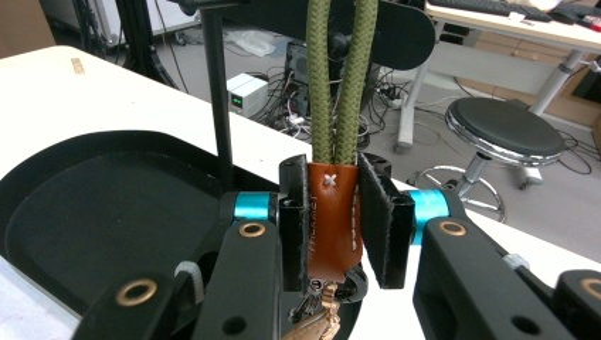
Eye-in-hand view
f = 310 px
What's the distance from my viewpoint to the surface at (133, 140)?
[a] 134 mm
[b] 88 mm
[c] 204 mm
[d] 309 mm
Answer:
[d] 309 mm
the depth at the surface at (396, 251)?
[a] 41 mm
[b] 74 mm
[c] 133 mm
[d] 23 mm
Answer:
[b] 74 mm
Which lies at a shorter distance from the camera: the surface at (20, 152) or the surface at (322, 26)?
[a] the surface at (322, 26)
[b] the surface at (20, 152)
Answer:
[a] the surface at (322, 26)
In this picture, how far from the camera is the surface at (238, 208)?
[a] 79 mm
[b] 31 mm
[c] 49 mm
[d] 125 mm
Answer:
[a] 79 mm
Let me know the depth of the surface at (189, 271).
[a] 62 mm
[b] 126 mm
Answer:
[a] 62 mm
please estimate depth for the surface at (380, 262)
[a] 110 mm
[b] 77 mm
[c] 38 mm
[d] 54 mm
Answer:
[b] 77 mm
Next, the distance between the surface at (189, 271) and the surface at (396, 251).
[a] 47 mm
[b] 23 mm
Answer:
[a] 47 mm
Give me the direct distance from the surface at (133, 140) to the surface at (238, 208).
[a] 279 mm
[b] 563 mm
Answer:
[a] 279 mm
